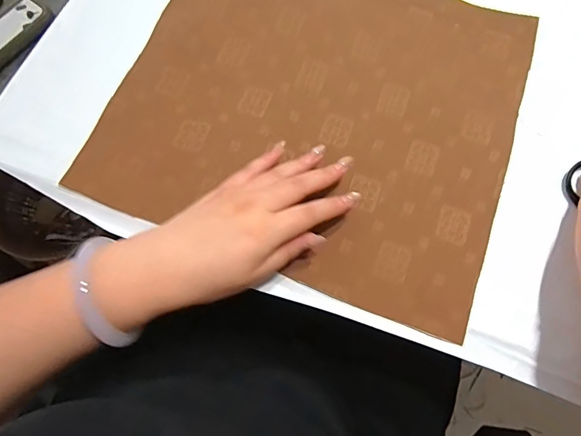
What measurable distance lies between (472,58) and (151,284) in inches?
15.24

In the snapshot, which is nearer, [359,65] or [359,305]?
[359,305]

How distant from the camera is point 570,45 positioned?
396 millimetres

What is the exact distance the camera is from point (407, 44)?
1.355 feet

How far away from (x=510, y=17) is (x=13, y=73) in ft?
1.780

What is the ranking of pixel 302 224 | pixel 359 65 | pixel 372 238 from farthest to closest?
1. pixel 359 65
2. pixel 372 238
3. pixel 302 224

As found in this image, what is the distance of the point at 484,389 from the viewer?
3.275 feet

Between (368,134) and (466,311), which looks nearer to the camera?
(466,311)

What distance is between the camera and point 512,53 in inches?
15.90

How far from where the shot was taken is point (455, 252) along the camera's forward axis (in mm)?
369

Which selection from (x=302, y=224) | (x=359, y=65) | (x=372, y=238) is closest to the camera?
(x=302, y=224)

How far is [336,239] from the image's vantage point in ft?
1.241

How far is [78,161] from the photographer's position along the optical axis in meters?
0.411

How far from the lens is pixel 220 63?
423 mm

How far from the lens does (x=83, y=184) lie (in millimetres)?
405

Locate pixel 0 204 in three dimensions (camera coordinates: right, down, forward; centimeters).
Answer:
(-62.1, -3.5, 92.8)

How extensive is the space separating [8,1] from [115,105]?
171 millimetres

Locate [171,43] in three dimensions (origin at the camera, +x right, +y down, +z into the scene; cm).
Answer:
(-12.8, -19.1, 42.9)

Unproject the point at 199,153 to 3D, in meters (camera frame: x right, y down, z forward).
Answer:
(-0.088, -0.065, 0.400)

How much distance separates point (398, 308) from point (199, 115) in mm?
271

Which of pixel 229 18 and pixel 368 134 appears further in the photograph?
pixel 229 18

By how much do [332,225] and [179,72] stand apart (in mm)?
230
